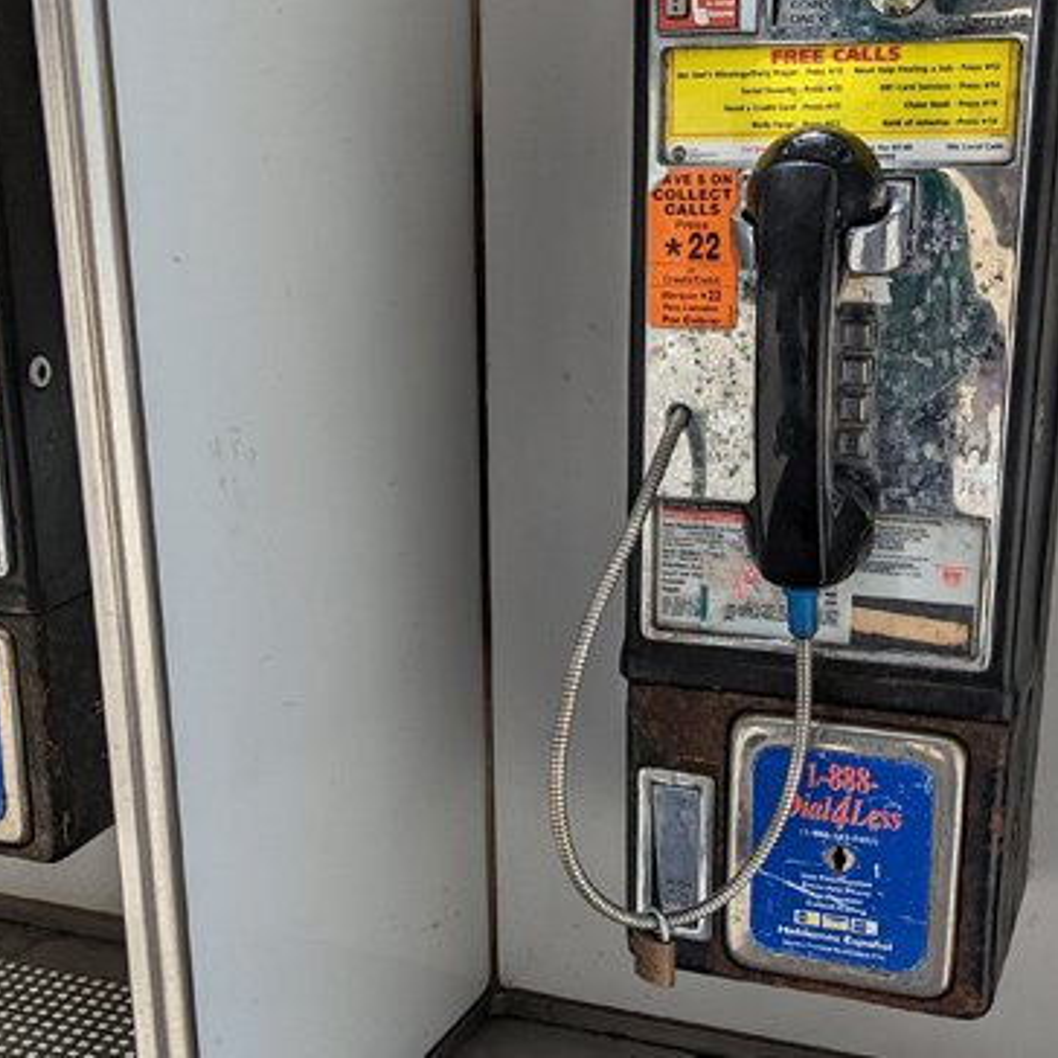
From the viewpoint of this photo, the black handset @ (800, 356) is 1.3 m away.
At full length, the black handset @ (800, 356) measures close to 0.2 m.
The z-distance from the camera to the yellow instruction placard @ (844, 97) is 1.3 m.
